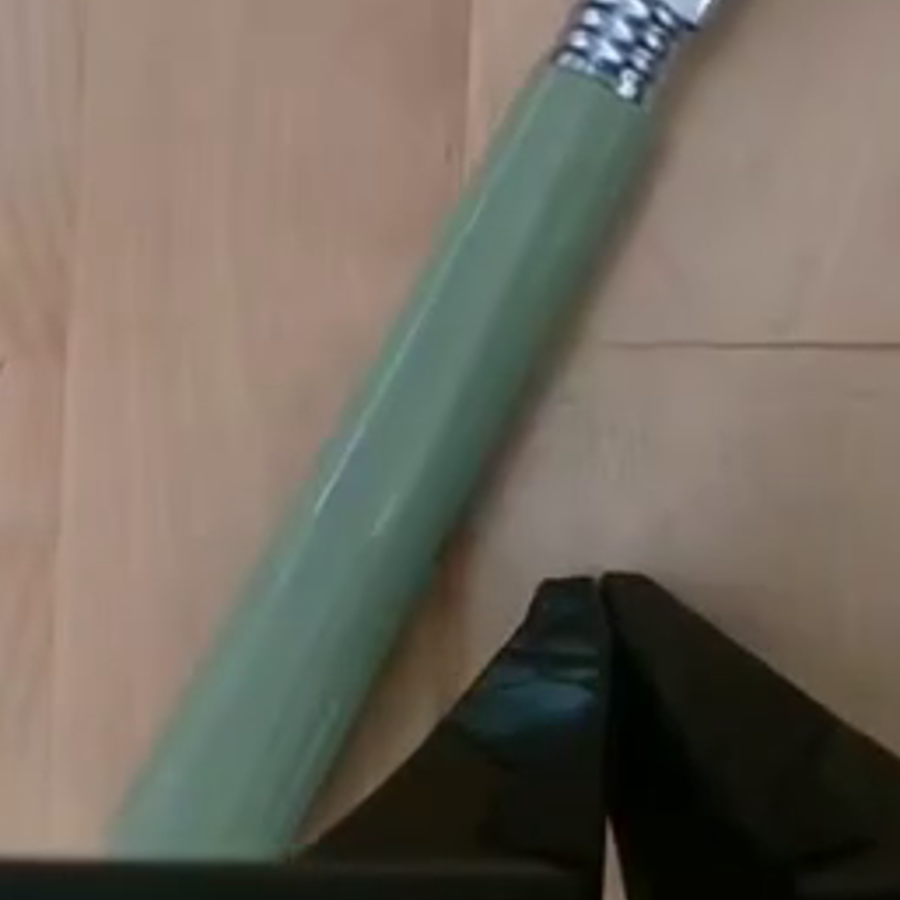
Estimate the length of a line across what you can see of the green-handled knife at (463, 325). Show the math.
Actual size ≈ 1.3 cm
Endpoints: (411, 299), (542, 366)
Size in the image = √((542 − 411)² + (366 − 299)²) = 147 px
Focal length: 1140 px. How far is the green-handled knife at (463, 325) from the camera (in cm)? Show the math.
Depth = focal length × actual size ÷ size in the image = 1140 × 1.3 ÷ 147 = 10.1 cm
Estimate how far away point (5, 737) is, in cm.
11.2
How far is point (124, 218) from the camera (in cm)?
10.9
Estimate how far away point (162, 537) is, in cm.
10.7
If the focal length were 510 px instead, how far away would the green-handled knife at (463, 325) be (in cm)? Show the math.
Depth = focal length × actual size ÷ size in the image = 510 × 1.3 ÷ 147 = 4.5 cm
